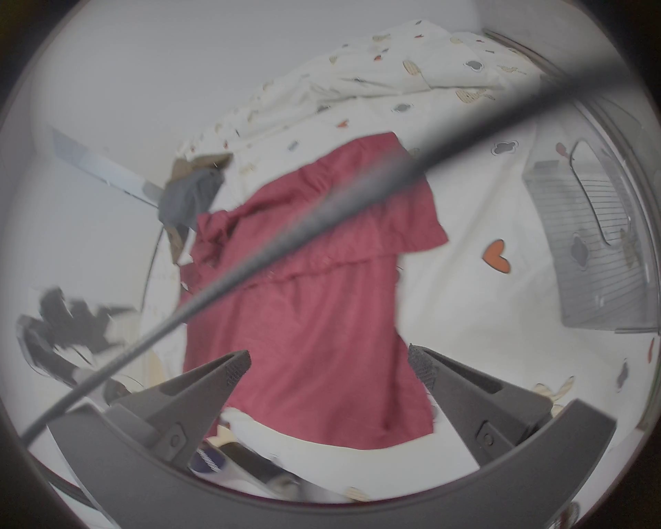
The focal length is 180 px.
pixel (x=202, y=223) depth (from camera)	45 centimetres
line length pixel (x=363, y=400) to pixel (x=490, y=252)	22 centimetres
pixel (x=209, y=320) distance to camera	34 centimetres
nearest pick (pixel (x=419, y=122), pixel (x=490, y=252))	pixel (x=490, y=252)
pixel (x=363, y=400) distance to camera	16 centimetres
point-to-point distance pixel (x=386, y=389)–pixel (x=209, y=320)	38 centimetres
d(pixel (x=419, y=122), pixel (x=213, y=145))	100 centimetres
